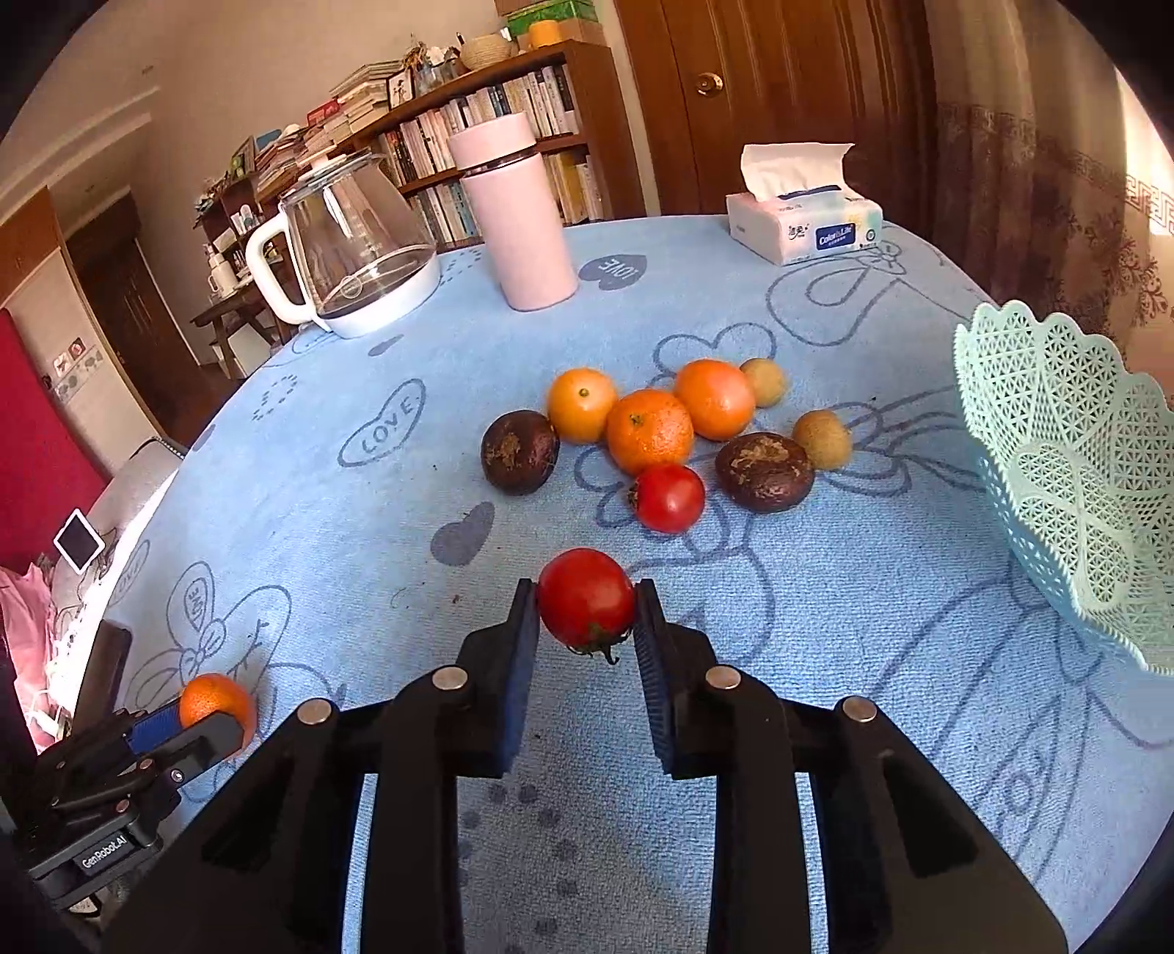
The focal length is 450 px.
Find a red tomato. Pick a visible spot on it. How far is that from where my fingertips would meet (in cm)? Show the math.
Where the fingertips would meet: pixel (586, 605), depth ≈ 12.9 cm
Red tomato: pixel (666, 494), depth ≈ 17.2 cm
Forward = object depth - fingertip depth = 17.2 - 12.9 = 4.3 cm
Right of the fingertips ≈ 3.1 cm
Down from the fingertips ≈ -3.1 cm
Distance = sqrt(forward^2 + right^2 + down^2) = sqrt(4.3^2 + 3.1^2 + (-3.1)^2) = 6.1 cm
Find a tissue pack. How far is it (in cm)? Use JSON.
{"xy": [797, 213], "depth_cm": 29.2}
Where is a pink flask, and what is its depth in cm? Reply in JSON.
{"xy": [503, 173], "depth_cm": 26.6}
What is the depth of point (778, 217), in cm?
29.3
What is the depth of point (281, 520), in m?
0.248
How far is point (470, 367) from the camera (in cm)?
30.6
